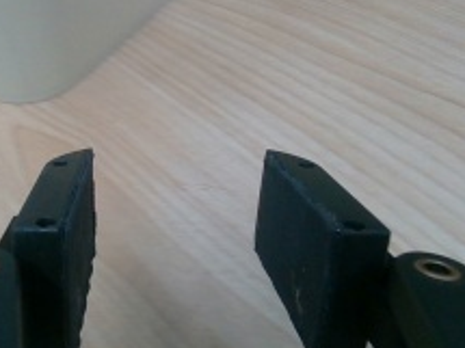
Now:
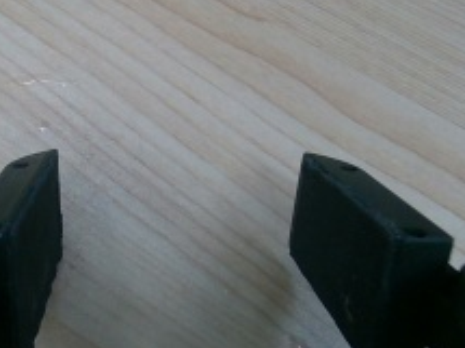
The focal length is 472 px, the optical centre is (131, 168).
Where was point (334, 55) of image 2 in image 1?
out of view
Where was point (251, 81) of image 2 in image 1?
out of view
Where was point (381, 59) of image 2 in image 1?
out of view
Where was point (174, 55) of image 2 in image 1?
out of view
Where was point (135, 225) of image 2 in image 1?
out of view
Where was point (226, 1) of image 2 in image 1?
out of view
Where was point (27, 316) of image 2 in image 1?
on the gripper
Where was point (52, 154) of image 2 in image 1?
on the gripper
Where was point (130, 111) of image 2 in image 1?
[450, 239]
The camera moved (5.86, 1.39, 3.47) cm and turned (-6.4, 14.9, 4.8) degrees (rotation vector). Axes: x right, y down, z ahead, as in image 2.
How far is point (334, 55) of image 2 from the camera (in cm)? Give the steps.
Match in image 1: out of view, so can't triangulate
Estimated depth ≈ 14.9 cm
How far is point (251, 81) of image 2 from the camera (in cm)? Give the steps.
Match in image 1: out of view, so can't triangulate
Estimated depth ≈ 14.0 cm
